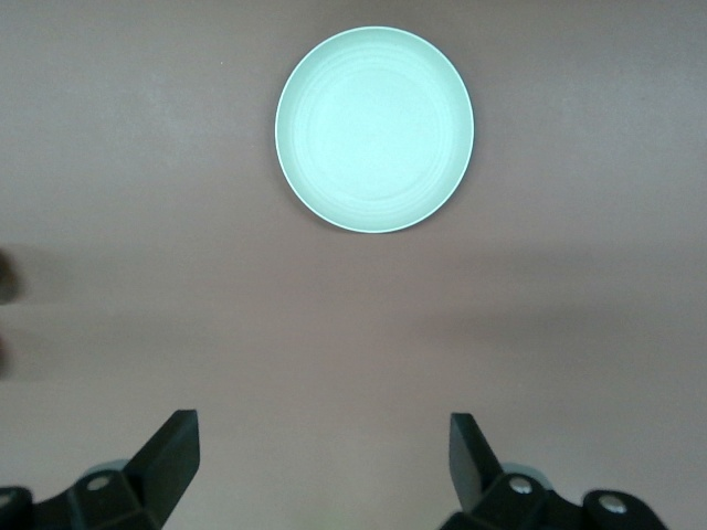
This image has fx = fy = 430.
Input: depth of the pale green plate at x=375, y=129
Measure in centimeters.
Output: 50.4 centimetres, roughly.
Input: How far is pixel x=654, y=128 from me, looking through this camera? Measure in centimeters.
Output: About 50.1 centimetres.
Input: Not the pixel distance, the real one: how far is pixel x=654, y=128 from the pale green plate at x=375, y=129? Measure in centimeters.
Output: 33.1 centimetres or so.
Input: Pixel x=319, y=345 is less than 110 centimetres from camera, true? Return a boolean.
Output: True
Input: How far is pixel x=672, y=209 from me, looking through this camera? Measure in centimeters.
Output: Around 52.2 centimetres.
